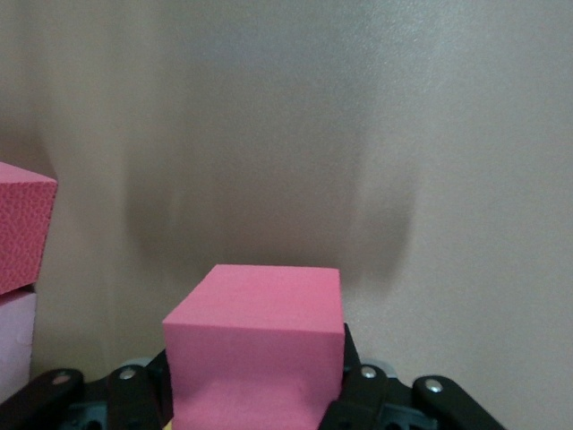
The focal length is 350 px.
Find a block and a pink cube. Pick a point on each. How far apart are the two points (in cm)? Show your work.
Block: pixel (255, 336), depth ~ 11.4 cm
Pink cube: pixel (16, 304), depth ~ 18.5 cm
Difference in the image plane ~ 13.6 cm
Depth difference = 18.5 - 11.4 = 7.1 cm
Total distance = sqrt(difference in the image plane**2 + depth difference**2) = sqrt(13.6**2 + 7.1**2) = 15.3 cm
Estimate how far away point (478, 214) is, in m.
0.166
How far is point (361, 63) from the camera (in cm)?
16.3
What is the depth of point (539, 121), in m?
0.158
